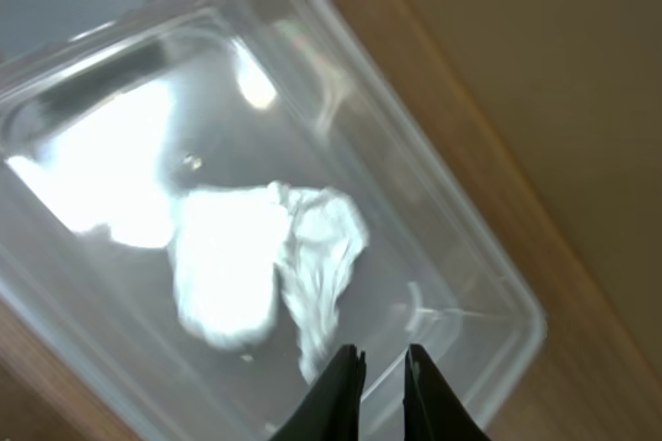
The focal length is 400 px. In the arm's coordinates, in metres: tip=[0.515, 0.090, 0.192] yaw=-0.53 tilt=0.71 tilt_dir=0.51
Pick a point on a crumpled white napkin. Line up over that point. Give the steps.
Crumpled white napkin: pixel (273, 267)
Spot straight below the gripper: (268, 307)
Gap right in the picture ~ 0.001 m
Gap up in the picture ~ 0.027 m
Picture right, in the arm's axes = (cos(yaw), sin(yaw)) = (cos(-0.53), sin(-0.53)) = (0.863, -0.506)
Picture up, in the arm's axes = (-sin(yaw), cos(yaw)) = (0.506, 0.863)
Move = gap right * picture right + gap up * picture up = 0.001 * (0.863, -0.506) + 0.027 * (0.506, 0.863) = (0.015, 0.023) m
New position = tip + move = (0.515, 0.090) + (0.015, 0.023) = (0.530, 0.113) m
Distance to move = sqrt(0.015**2 + 0.023**2) = 0.027 m
Already lined up (within 0.02 m)? 0.027 >= 0.02, so no
